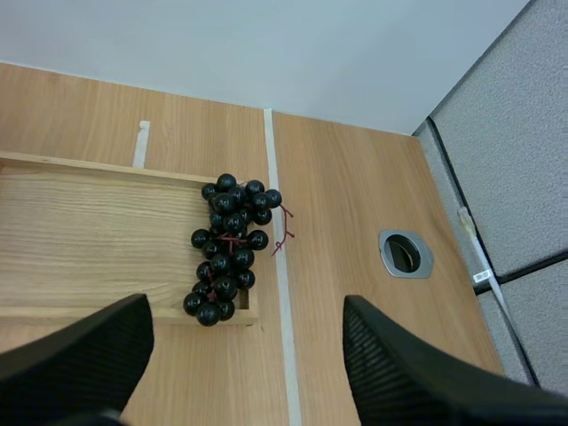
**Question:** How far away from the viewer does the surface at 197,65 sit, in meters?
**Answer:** 0.438 m from the camera.

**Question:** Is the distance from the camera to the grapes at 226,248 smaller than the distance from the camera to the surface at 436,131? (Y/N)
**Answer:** Y.

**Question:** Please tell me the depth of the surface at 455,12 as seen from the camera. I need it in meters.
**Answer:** The surface at 455,12 sits about 0.408 m away.

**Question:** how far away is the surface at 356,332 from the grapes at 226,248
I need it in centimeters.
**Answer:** 25.3 cm or so.

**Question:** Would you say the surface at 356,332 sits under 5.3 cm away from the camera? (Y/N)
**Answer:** N.

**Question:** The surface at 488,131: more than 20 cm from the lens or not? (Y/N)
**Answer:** Y.

